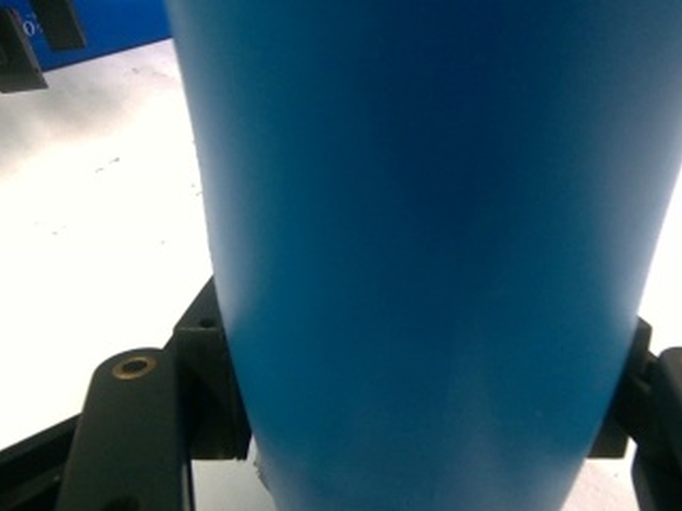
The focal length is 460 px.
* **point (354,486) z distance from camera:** 7 cm
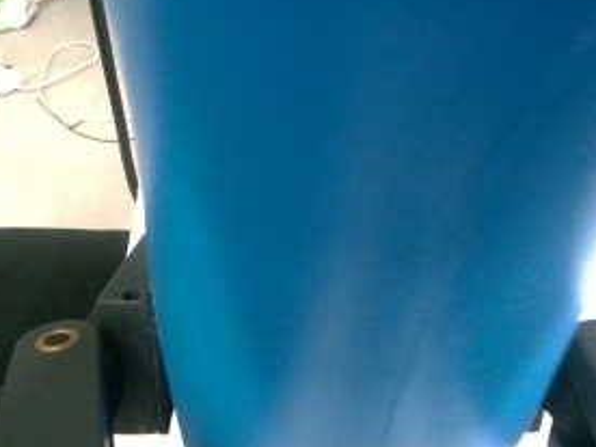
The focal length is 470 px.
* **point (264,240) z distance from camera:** 5 cm
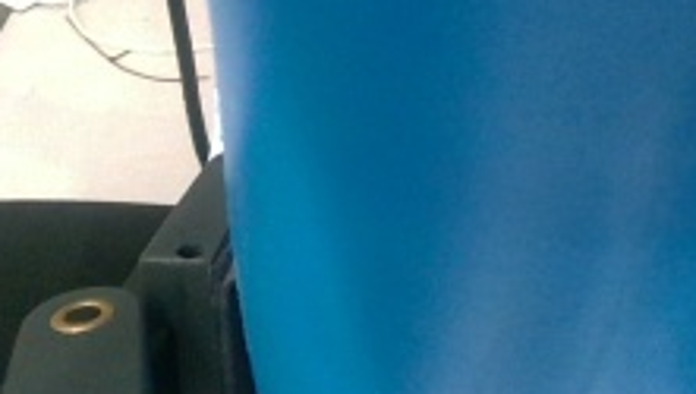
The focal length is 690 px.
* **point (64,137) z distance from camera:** 135 cm
